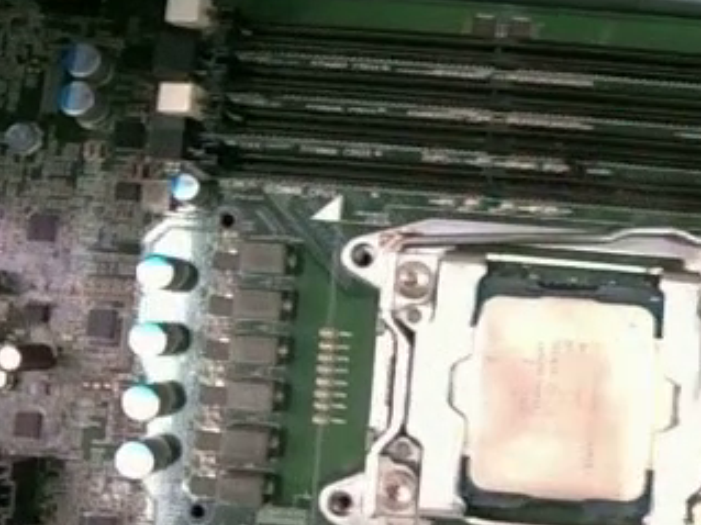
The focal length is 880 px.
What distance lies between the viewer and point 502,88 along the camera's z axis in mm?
198

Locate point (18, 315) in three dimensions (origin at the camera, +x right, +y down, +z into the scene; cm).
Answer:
(-7.5, 1.2, 21.2)

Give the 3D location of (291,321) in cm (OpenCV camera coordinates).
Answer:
(-1.3, 1.3, 20.3)

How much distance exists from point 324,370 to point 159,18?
0.092 meters

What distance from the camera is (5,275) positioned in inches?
8.39

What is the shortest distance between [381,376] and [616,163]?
0.237ft

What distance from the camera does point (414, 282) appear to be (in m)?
0.195

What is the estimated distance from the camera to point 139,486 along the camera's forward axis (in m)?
0.205

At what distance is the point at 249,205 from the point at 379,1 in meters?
0.057

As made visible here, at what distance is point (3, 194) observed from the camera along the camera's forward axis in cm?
21.5

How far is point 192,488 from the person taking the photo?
0.663 feet

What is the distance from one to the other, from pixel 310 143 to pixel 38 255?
6.8cm

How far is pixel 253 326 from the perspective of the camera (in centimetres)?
20.2

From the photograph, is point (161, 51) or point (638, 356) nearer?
point (638, 356)

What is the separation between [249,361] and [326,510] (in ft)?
0.122

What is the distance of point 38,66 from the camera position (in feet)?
0.712

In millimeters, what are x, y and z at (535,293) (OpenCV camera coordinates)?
(41, 7, 191)

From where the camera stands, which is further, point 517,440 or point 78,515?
point 78,515

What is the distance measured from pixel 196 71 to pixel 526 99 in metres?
0.073

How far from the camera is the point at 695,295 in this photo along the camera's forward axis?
185 millimetres

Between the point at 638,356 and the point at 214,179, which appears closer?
the point at 638,356
